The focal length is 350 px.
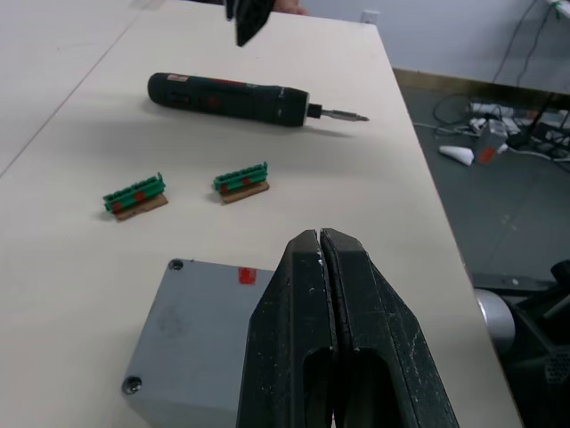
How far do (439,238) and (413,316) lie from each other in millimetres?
224

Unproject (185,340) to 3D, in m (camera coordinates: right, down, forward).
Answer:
(-0.041, 0.054, 0.146)

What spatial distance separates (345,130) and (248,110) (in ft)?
0.326

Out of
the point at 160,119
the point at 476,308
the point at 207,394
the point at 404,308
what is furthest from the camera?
the point at 160,119

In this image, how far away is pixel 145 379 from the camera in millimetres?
135

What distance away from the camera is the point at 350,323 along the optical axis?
2.37 inches

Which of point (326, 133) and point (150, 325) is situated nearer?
point (150, 325)

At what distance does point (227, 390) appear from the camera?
0.438 feet

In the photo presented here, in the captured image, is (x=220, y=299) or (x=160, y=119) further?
(x=160, y=119)

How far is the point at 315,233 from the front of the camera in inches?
3.52

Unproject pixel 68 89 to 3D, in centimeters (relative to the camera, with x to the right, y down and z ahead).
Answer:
(-22.5, -12.7, 36.1)

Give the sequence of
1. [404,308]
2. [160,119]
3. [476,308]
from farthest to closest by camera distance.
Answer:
[160,119] → [476,308] → [404,308]

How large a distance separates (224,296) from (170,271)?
1.19 inches

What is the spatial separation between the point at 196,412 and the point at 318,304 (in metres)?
0.102

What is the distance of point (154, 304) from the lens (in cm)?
15.7

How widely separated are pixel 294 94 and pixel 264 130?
0.045 meters

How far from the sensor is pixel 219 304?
15.8cm

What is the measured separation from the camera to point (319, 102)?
0.390m

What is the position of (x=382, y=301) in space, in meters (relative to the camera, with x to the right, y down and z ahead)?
(0.018, 0.017, 0.065)

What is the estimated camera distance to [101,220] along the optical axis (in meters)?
0.249

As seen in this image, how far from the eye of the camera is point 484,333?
21.5cm

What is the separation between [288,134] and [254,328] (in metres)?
0.299

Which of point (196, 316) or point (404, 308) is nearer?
point (404, 308)
